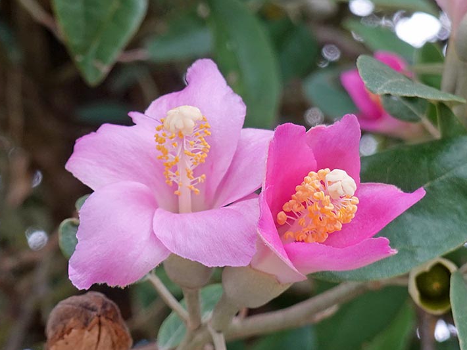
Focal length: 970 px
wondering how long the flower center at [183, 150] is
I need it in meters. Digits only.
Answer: 0.025
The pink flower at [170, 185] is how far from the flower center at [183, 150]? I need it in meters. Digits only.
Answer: 0.011
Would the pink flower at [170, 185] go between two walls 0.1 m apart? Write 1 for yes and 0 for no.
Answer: 1
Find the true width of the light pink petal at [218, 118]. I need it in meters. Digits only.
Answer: 0.023
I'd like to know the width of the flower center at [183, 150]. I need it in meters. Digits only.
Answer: 0.012
